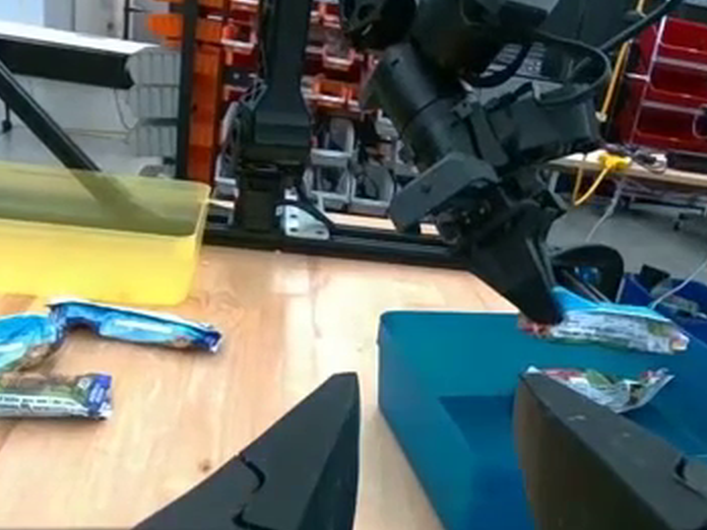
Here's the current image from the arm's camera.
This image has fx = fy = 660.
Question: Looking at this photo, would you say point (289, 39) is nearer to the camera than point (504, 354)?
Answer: No

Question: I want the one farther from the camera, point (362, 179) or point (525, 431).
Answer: point (362, 179)

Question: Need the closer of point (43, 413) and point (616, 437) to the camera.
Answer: point (616, 437)

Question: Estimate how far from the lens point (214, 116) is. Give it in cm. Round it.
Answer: 265

